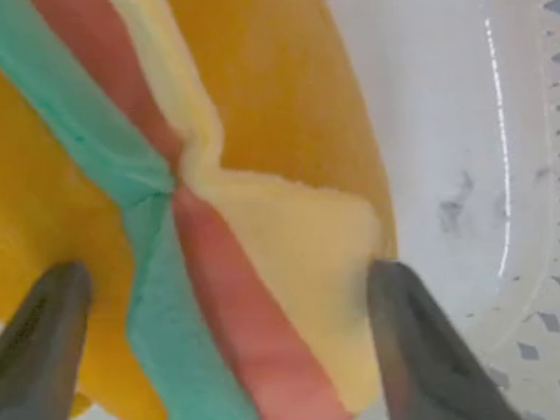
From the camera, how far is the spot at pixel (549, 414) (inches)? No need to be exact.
Measured from the camera, the spot at pixel (549, 414) is 7 inches away.
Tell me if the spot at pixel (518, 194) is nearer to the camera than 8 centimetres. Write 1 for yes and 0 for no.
0
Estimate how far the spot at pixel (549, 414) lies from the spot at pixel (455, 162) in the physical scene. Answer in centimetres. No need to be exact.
The straight-line distance between the spot at pixel (455, 162) and the spot at pixel (549, 414) is 7 centimetres.
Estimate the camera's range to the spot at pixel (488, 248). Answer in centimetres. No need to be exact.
The range from the camera to the spot at pixel (488, 248) is 20 centimetres.
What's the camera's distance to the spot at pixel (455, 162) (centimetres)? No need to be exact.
From the viewpoint of this photo, the spot at pixel (455, 162) is 20 centimetres away.
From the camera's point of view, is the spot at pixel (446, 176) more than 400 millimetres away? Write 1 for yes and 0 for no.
0
